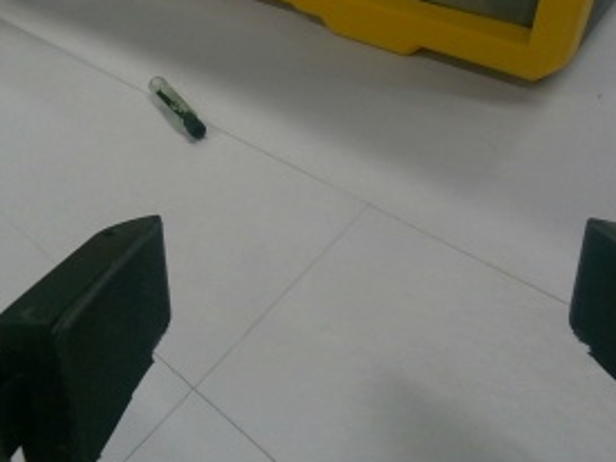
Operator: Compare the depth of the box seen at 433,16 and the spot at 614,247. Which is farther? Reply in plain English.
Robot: Between the box seen at 433,16 and the spot at 614,247, the one lying at greater depth is the box seen at 433,16.
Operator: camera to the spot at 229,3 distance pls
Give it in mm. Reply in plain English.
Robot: The spot at 229,3 sits 318 millimetres from the camera.
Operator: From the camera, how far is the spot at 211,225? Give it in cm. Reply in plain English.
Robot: The spot at 211,225 has a depth from the camera of 20 centimetres.
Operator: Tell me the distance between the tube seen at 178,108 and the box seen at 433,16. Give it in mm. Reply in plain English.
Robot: Measured point to point, the tube seen at 178,108 and the box seen at 433,16 are 132 millimetres apart.
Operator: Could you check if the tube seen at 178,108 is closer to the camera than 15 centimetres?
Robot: No
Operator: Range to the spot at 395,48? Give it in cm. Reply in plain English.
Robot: From where the picture was taken, the spot at 395,48 is about 25 centimetres away.
